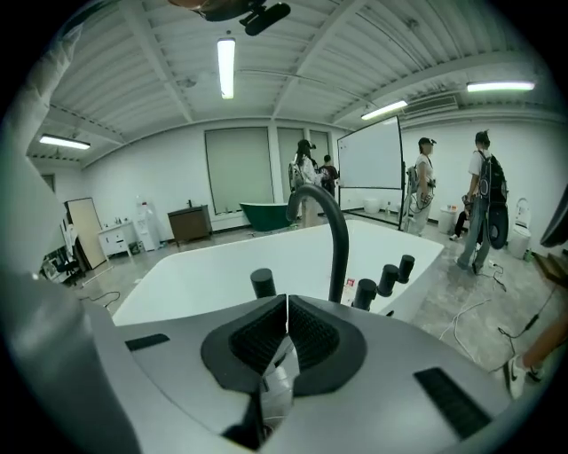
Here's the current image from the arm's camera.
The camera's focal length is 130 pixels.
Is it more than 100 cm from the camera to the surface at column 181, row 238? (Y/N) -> Y
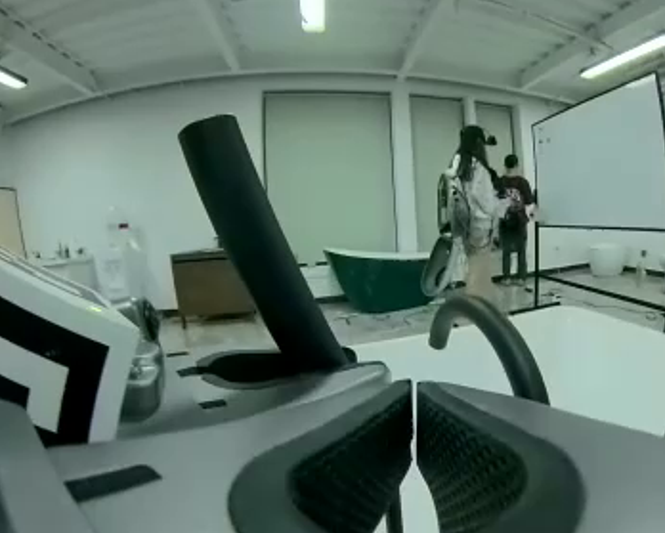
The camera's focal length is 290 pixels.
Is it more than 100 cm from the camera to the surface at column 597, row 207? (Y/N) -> Y
